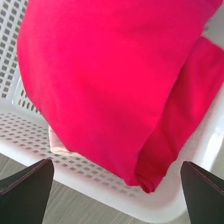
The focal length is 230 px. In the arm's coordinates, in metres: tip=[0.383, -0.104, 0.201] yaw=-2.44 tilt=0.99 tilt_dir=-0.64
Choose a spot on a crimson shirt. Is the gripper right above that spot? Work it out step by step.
Crimson shirt: pixel (107, 72)
Going straight down, the gripper lands at: (147, 161)
Offset right in the image: about -0.024 m
Offset up in the image: about 0.080 m
Image right, in the arm's axes = (cos(yaw), sin(yaw)) = (cos(-2.44), sin(-2.44)) = (-0.764, -0.645)
Image up, in the arm's axes = (-sin(yaw), cos(yaw)) = (0.645, -0.764)
Move = offset right * image right + offset up * image up = -0.024 * (-0.764, -0.645) + 0.080 * (0.645, -0.764) = (0.070, -0.046) m
Goal = tip + move = (0.383, -0.104) + (0.070, -0.046) = (0.453, -0.150) m
Length of the move = sqrt(0.070^2 + (-0.046)^2) = 0.084 m
Lined up (within 0.02 m)? 0.084 >= 0.02, so no
